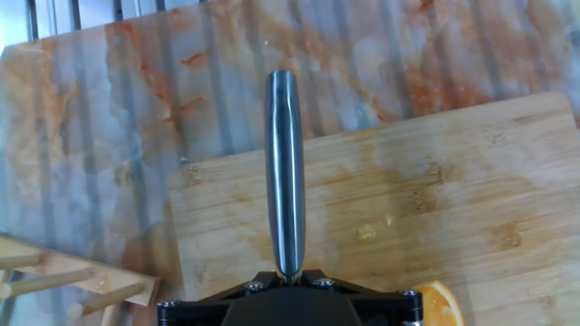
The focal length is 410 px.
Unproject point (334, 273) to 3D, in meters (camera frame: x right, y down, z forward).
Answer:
(0.032, 0.081, 0.317)

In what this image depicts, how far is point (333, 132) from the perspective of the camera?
13.80 inches

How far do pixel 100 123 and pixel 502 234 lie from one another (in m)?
0.344

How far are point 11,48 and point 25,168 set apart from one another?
0.373 ft

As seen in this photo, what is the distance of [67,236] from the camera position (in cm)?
34.1

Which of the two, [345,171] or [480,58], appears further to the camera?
[480,58]

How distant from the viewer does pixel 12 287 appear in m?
0.238

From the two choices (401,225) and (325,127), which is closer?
(401,225)

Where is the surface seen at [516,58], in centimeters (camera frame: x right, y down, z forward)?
(19.3, -9.6, 35.6)

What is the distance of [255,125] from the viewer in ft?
1.158

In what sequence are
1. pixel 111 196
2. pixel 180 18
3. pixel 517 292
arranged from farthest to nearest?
pixel 180 18
pixel 111 196
pixel 517 292

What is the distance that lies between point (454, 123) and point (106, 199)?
29.5 cm

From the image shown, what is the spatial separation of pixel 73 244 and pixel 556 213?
389mm

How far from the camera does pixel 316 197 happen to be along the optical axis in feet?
1.070

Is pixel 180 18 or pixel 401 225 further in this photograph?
pixel 180 18

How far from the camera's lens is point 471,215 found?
32.2 cm

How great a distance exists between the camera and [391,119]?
351 millimetres

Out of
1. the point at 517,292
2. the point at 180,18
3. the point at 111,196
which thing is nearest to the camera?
the point at 517,292

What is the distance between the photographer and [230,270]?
31.9 cm

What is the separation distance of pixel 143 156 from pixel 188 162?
3.9cm

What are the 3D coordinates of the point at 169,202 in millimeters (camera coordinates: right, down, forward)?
(-104, 28, 343)

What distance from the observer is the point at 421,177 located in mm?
328

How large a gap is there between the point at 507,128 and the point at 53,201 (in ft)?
1.248
